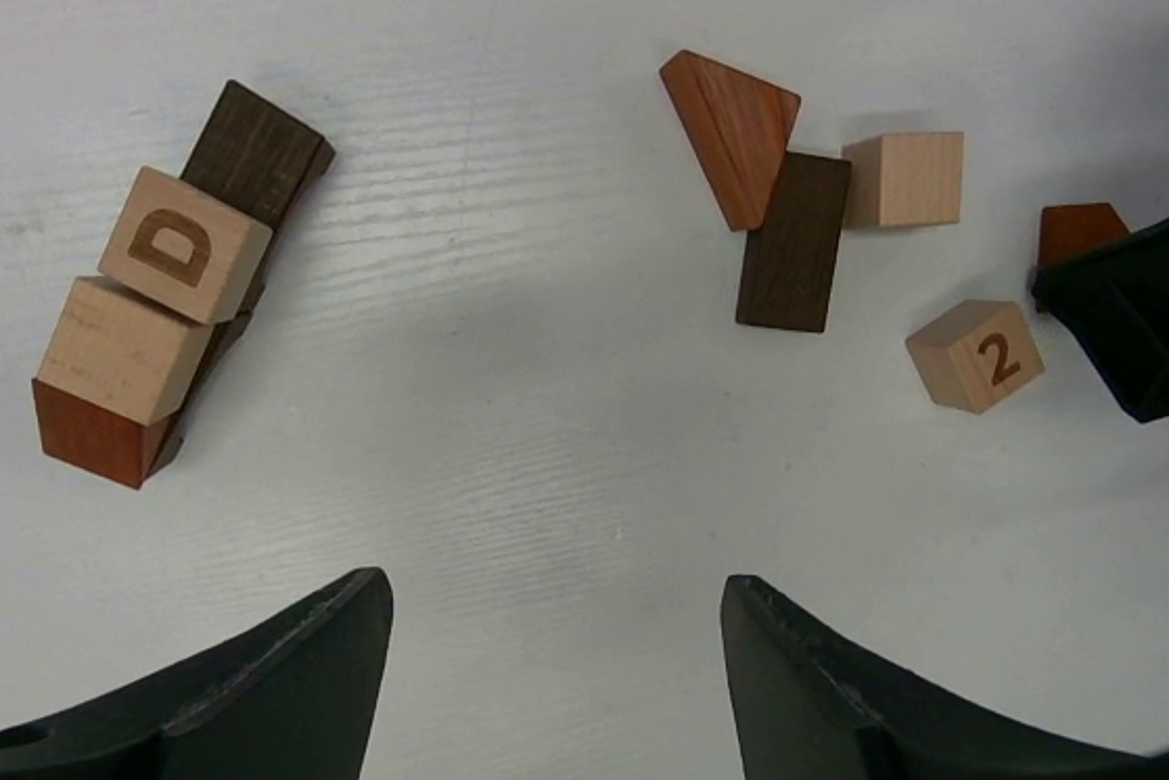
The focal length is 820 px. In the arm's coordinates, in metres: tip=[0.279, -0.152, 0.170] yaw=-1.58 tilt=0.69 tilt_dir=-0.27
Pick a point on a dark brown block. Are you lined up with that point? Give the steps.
Dark brown block: at (797, 237)
Where the gripper would land if lowered straight down: (483, 453)
Offset right in the image ≈ 0.108 m
Offset up in the image ≈ 0.075 m
Image right, in the arm's axes = (cos(yaw), sin(yaw)) = (cos(-1.58), sin(-1.58)) = (-0.009, -1.000)
Image up, in the arm's axes = (-sin(yaw), cos(yaw)) = (1.000, -0.009)
Move = offset right × image right + offset up × image up = 0.108 × (-0.009, -1.000) + 0.075 × (1.000, -0.009) = (0.074, -0.109) m
Target = tip + move = (0.279, -0.152) + (0.074, -0.109) = (0.353, -0.261) m
Distance to move = √(0.074² + (-0.109)²) = 0.132 m
Lined up (within 0.02 m)? 0.132 ≥ 0.02, so no
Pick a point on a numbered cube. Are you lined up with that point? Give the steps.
Numbered cube: at (975, 356)
Where the gripper would land if lowered straight down: (483, 453)
Offset right in the image ≈ 0.172 m
Offset up in the image ≈ 0.035 m
Image right, in the arm's axes = (cos(yaw), sin(yaw)) = (cos(-1.58), sin(-1.58)) = (-0.009, -1.000)
Image up, in the arm's axes = (-sin(yaw), cos(yaw)) = (1.000, -0.009)
Move = offset right × image right + offset up × image up = 0.172 × (-0.009, -1.000) + 0.035 × (1.000, -0.009) = (0.033, -0.172) m
Target = tip + move = (0.279, -0.152) + (0.033, -0.172) = (0.312, -0.324) m
Distance to move = √(0.033² + (-0.172)²) = 0.175 m
Lined up (within 0.02 m)? 0.175 ≥ 0.02, so no
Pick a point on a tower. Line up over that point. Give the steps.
Tower: at (145, 318)
Where the gripper would land if lowered straight down: (483, 453)
Offset right in the image ≈ -0.091 m
Offset up in the image ≈ 0.048 m
Image right, in the arm's axes = (cos(yaw), sin(yaw)) = (cos(-1.58), sin(-1.58)) = (-0.009, -1.000)
Image up, in the arm's axes = (-sin(yaw), cos(yaw)) = (1.000, -0.009)
Move = offset right × image right + offset up × image up = -0.091 × (-0.009, -1.000) + 0.048 × (1.000, -0.009) = (0.049, 0.091) m
Target = tip + move = (0.279, -0.152) + (0.049, 0.091) = (0.328, -0.061) m
Distance to move = √(0.049² + 0.091²) = 0.103 m
Lined up to begin with (within 0.02 m)? 0.103 ≥ 0.02, so no
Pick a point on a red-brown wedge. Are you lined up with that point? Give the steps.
Red-brown wedge: at (730, 128)
Where the gripper would land if lowered straight down: (483, 453)
Offset right in the image ≈ 0.077 m
Offset up in the image ≈ 0.106 m
Image right, in the arm's axes = (cos(yaw), sin(yaw)) = (cos(-1.58), sin(-1.58)) = (-0.009, -1.000)
Image up, in the arm's axes = (-sin(yaw), cos(yaw)) = (1.000, -0.009)
Move = offset right × image right + offset up × image up = 0.077 × (-0.009, -1.000) + 0.106 × (1.000, -0.009) = (0.105, -0.078) m
Target = tip + move = (0.279, -0.152) + (0.105, -0.078) = (0.384, -0.230) m
Distance to move = √(0.105² + (-0.078)²) = 0.131 m
Lined up (within 0.02 m)? 0.131 ≥ 0.02, so no
